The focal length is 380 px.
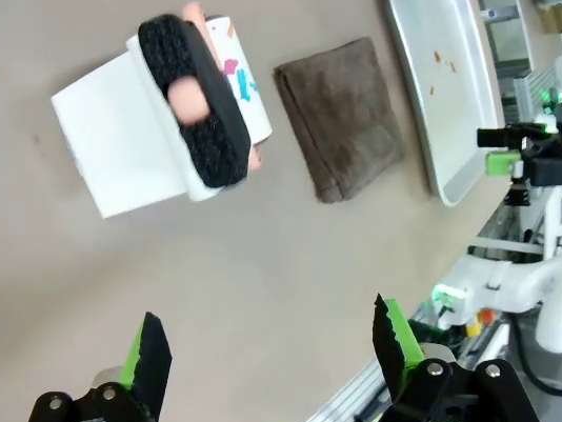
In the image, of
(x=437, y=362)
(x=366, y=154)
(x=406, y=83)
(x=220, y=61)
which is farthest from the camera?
(x=406, y=83)

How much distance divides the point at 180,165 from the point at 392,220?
36.4cm

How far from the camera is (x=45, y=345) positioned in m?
0.249

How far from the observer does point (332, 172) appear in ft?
1.363

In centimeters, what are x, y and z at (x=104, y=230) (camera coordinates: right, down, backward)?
(-14.0, 1.5, -27.9)

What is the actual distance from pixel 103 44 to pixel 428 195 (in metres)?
0.506

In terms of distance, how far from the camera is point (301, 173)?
0.404 meters

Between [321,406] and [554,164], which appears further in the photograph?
[321,406]

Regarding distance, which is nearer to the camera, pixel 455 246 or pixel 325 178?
pixel 325 178

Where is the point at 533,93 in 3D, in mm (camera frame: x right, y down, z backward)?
(1340, -631, -1647)

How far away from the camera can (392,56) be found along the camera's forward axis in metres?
0.497

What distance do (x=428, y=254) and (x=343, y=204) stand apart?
0.237 meters

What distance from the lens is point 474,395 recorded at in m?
0.085

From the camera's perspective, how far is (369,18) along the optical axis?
1.521 feet

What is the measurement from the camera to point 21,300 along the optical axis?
0.778 ft

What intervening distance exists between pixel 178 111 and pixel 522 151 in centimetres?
36.4

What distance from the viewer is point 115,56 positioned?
27.1cm

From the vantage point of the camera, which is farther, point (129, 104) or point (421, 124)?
point (421, 124)

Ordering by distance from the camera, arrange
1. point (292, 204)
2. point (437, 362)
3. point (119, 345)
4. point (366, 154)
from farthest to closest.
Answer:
point (366, 154)
point (292, 204)
point (119, 345)
point (437, 362)

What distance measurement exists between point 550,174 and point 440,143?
302mm

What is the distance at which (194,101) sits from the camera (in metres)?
0.156

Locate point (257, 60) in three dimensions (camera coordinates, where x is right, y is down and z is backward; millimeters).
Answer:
(-23, -150, -357)

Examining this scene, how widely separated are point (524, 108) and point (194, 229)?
1951mm
